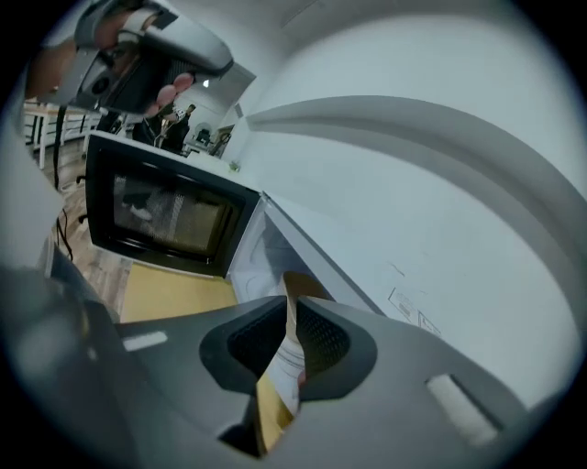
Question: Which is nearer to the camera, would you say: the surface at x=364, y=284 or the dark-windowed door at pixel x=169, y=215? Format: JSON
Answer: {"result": "surface at x=364, y=284"}

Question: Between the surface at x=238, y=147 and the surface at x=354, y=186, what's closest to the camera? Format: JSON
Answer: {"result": "surface at x=354, y=186"}

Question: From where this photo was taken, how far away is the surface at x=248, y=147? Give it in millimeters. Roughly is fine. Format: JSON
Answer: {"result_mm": 1657}

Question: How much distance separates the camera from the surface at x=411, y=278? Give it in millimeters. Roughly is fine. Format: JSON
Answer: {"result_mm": 341}

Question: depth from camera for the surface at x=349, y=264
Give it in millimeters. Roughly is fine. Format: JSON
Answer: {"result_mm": 149}

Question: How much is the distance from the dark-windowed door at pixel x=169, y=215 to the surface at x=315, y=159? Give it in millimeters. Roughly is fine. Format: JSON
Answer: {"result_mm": 746}

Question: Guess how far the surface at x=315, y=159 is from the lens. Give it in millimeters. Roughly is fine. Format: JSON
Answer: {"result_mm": 738}

